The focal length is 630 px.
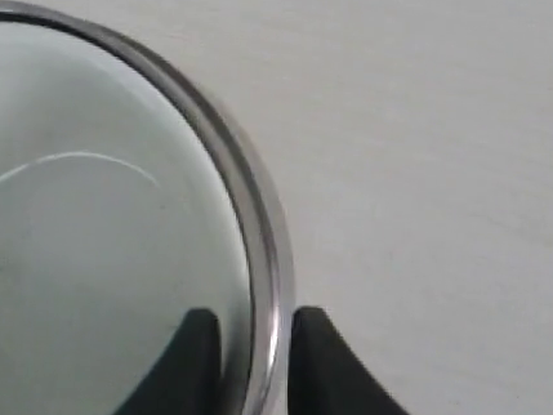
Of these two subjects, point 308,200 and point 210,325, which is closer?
point 210,325

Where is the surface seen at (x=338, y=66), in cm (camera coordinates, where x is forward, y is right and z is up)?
(20.5, 2.0, 4.6)

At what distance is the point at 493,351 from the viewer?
0.627 feet

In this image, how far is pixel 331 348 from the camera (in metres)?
0.10

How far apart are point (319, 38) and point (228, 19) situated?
0.03 meters

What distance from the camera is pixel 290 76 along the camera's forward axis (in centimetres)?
21.0

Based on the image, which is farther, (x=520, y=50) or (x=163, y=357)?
(x=520, y=50)

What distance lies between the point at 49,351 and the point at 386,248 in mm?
103

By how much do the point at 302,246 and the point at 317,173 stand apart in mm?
24

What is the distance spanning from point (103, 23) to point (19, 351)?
0.392 ft

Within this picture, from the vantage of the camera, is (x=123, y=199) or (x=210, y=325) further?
(x=123, y=199)

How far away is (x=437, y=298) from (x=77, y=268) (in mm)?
107

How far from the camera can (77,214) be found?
17.7 cm

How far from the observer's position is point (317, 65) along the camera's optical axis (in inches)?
8.15

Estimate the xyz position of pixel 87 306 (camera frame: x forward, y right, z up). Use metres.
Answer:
(0.176, -0.053, -0.027)

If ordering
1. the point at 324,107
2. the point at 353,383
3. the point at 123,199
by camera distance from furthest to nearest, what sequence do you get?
the point at 324,107 → the point at 123,199 → the point at 353,383

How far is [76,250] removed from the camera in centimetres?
17.8

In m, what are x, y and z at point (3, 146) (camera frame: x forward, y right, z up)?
(0.170, -0.074, 0.017)

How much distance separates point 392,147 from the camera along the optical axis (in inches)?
7.88

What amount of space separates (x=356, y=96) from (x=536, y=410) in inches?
4.21

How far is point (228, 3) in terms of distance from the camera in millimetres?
216

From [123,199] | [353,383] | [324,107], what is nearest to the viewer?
[353,383]

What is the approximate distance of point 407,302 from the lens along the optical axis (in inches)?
7.80
